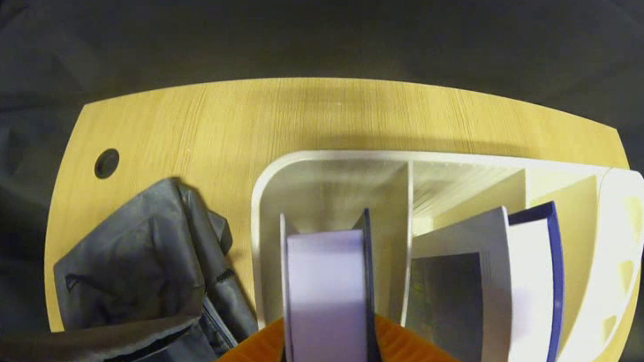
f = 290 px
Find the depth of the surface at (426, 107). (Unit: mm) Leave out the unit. 372
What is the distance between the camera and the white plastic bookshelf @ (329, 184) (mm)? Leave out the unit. 191
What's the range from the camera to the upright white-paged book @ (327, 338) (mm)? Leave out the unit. 98
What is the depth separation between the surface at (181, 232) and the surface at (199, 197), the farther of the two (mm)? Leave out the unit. 61
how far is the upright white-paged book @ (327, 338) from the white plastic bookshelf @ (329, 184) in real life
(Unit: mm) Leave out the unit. 117
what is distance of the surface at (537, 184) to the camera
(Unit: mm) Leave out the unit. 179
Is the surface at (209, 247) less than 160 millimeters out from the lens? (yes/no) No
